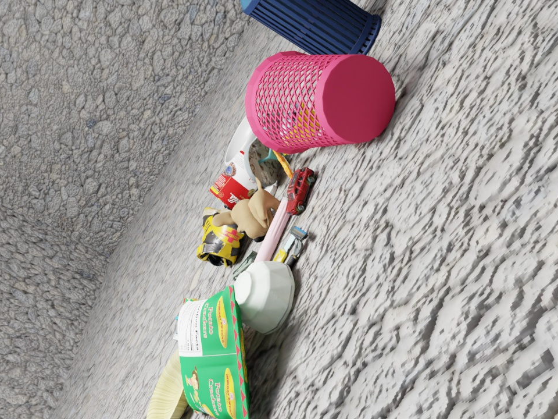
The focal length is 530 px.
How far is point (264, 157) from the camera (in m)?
1.139
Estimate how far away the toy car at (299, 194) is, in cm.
95.6
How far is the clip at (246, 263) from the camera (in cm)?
104.7
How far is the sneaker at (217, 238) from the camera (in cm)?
119.9
